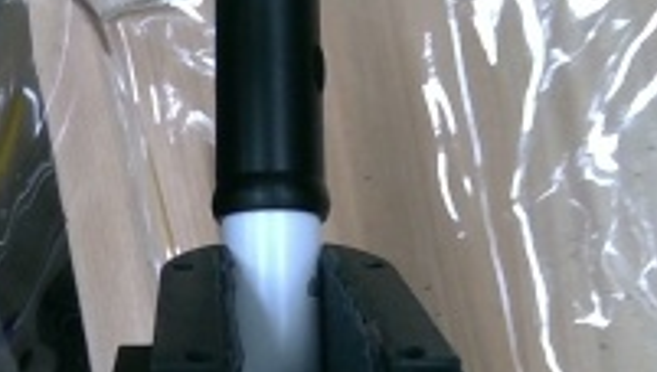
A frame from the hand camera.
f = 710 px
Prompt: For the surface at (596,93) and the black cap at (269,76), whose distance to the camera is larger?
a) the surface at (596,93)
b) the black cap at (269,76)
Response: a

Prompt: Estimate depth: the surface at (292,155).
a) 11 cm
b) 5 cm
Response: a

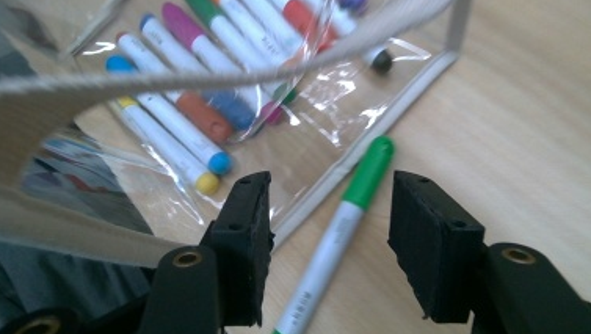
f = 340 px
Prompt: For the surface at (134,322) and the green marker at (334,242), whose distance to the camera is larger?
a) the surface at (134,322)
b) the green marker at (334,242)
Response: b

Prompt: Estimate depth: the surface at (71,50).
a) 29 cm
b) 15 cm
Response: a

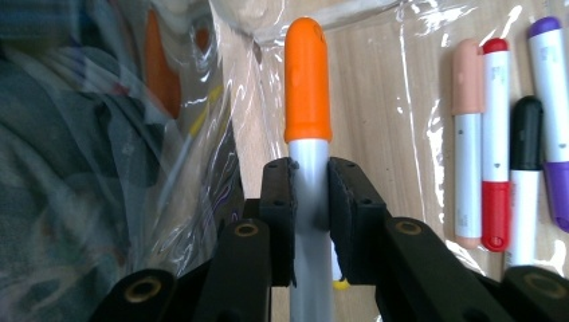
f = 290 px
Prompt: For the surface at (258,247) and the orange-capped marker at (306,87), whose distance to the camera is larger?
a) the surface at (258,247)
b) the orange-capped marker at (306,87)
Response: b

Prompt: Estimate depth: the surface at (251,85).
a) 21 cm
b) 12 cm
Response: a

